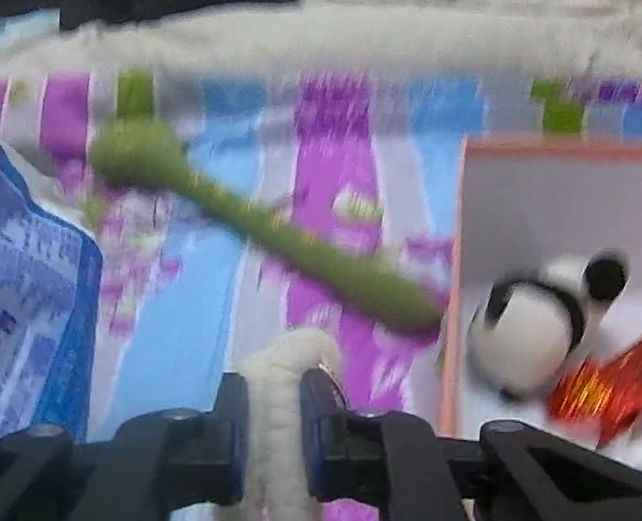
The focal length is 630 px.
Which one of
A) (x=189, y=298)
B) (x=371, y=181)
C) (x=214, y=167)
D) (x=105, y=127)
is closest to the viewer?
(x=189, y=298)

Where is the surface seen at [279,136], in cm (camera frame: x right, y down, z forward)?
(-4.3, -13.0, 64.5)

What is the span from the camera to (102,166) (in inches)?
24.45

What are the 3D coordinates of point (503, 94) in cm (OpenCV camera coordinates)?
(20.1, -17.9, 64.3)

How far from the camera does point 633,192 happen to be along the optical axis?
0.382 meters

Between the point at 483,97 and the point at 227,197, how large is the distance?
0.301 m

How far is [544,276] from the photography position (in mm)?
366

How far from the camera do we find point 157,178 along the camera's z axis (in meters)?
0.594

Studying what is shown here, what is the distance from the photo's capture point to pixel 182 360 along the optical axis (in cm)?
41.0

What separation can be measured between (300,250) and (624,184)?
0.798ft

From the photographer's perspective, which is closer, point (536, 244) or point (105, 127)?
point (536, 244)

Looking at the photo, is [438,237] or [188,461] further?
[438,237]

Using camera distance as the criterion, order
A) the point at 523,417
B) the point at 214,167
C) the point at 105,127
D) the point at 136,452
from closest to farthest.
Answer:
the point at 136,452 < the point at 523,417 < the point at 214,167 < the point at 105,127

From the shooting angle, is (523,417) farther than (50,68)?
No

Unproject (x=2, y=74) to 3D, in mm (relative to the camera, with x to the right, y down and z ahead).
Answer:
(-428, -254, 739)

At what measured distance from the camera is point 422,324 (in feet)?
1.349

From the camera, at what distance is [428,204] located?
1.776ft

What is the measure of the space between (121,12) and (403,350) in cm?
85.2

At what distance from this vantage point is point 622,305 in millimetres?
410

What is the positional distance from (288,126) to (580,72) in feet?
1.128

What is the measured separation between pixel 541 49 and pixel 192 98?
41.0cm

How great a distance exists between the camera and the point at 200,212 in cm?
55.9

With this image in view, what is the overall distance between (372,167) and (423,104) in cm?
10.8
